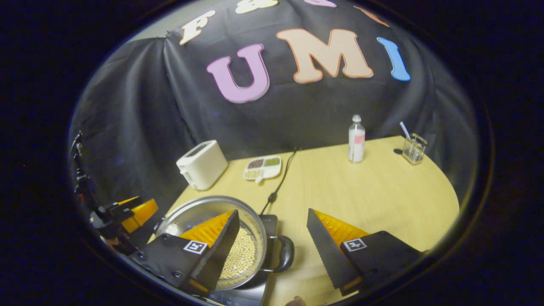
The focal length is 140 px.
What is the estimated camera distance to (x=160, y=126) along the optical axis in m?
0.475

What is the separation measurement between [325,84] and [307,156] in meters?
0.352

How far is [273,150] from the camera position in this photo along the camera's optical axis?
0.675m

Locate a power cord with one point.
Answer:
(280, 181)

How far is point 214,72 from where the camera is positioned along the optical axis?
47.4cm

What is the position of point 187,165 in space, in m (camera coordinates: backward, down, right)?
(-0.403, 0.033, -0.294)

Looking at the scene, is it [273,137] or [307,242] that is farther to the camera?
[273,137]

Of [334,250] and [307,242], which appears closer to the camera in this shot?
[334,250]

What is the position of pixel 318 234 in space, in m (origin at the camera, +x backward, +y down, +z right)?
(-0.104, 0.083, 0.043)

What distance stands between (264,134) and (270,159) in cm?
15.6

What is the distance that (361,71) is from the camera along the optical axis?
0.364 metres

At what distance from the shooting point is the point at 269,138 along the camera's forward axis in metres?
0.639

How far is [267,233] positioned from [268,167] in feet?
0.997

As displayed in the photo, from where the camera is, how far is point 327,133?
22.64 inches

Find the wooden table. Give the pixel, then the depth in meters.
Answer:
(374, 191), 0.303 meters

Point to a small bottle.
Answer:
(356,138)

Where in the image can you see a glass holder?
[413, 148]

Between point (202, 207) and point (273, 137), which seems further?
point (273, 137)

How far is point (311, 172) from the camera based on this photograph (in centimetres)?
45.9

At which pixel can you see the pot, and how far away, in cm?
[194,211], 24.9 cm

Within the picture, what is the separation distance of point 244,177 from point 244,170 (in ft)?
0.243

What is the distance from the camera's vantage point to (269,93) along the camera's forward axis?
1.675 ft

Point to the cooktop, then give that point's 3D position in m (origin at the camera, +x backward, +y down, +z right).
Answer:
(270, 221), at (-0.261, 0.156, -0.006)
